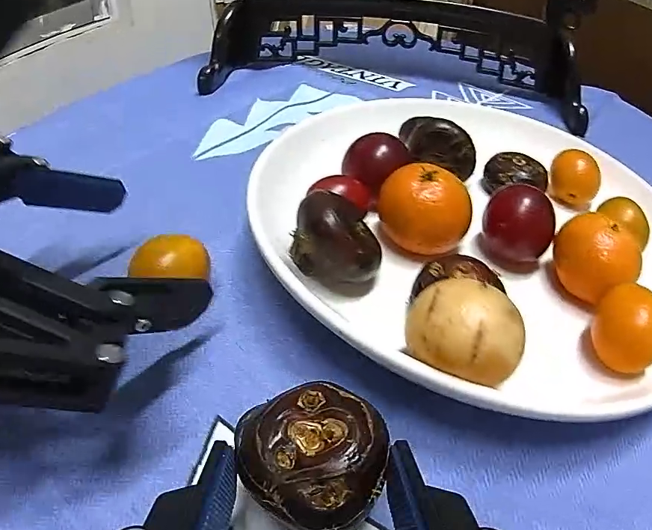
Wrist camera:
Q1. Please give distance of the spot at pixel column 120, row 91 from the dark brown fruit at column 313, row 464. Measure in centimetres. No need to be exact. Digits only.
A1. 49

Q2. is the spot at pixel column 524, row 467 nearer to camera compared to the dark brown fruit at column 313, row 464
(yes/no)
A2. no

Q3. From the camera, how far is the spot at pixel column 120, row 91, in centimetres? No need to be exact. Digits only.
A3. 46

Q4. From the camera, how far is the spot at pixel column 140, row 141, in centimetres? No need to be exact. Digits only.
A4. 35

